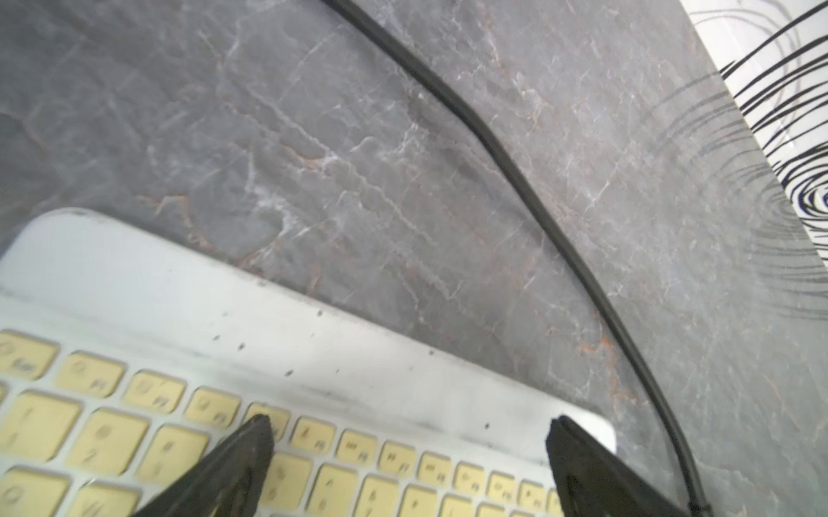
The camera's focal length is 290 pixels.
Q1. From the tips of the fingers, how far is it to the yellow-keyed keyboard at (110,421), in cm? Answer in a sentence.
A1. It's 9.1 centimeters.

